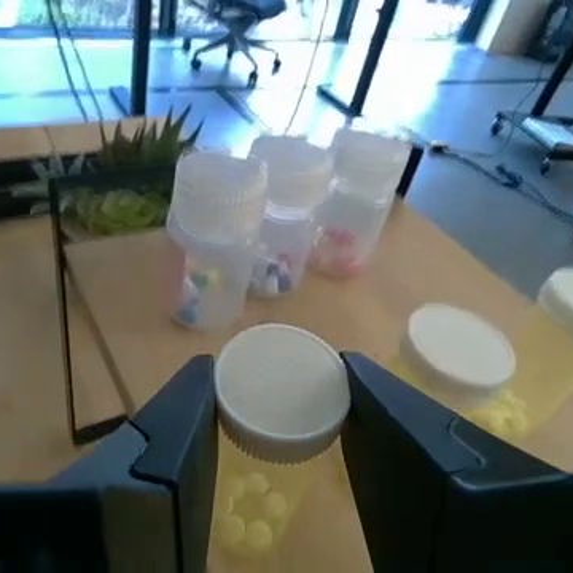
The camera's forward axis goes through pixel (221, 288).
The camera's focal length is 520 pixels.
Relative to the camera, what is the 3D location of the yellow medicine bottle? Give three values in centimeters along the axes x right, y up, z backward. 0.6, -2.4, -8.5
